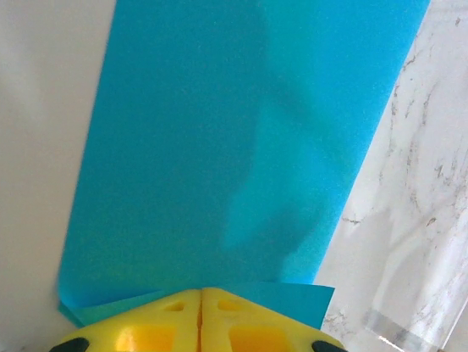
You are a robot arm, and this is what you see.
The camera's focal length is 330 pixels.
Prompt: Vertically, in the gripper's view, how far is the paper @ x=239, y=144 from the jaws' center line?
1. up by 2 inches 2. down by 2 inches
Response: 1

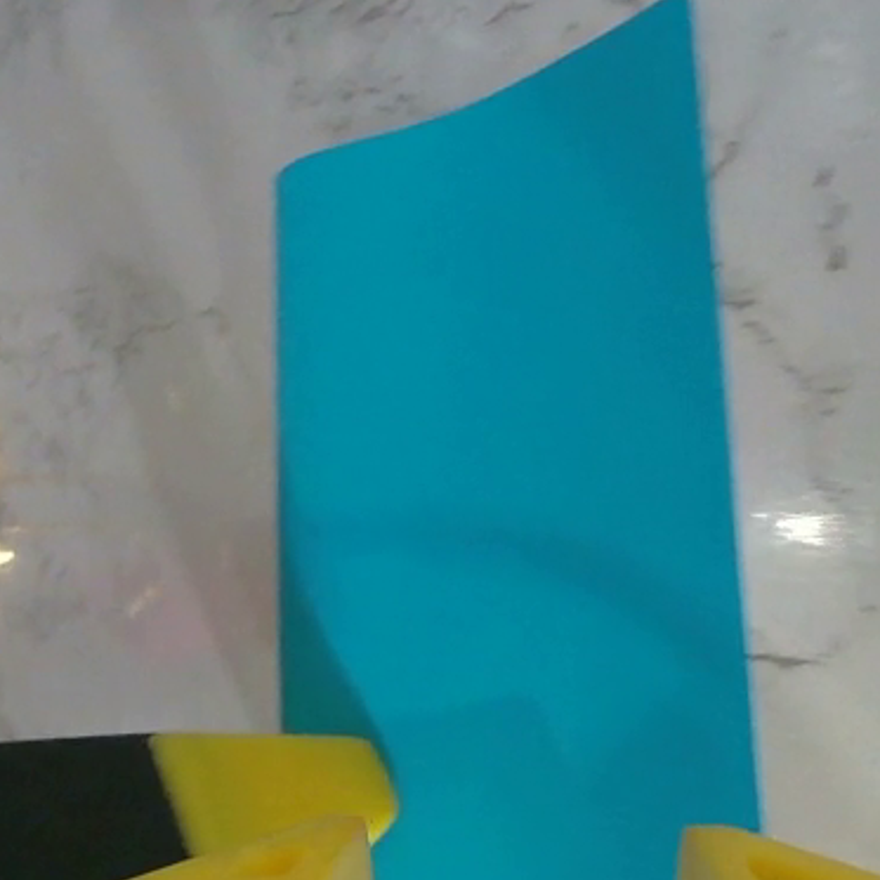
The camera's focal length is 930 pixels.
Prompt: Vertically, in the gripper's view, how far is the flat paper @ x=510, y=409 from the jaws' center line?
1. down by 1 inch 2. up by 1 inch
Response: 2

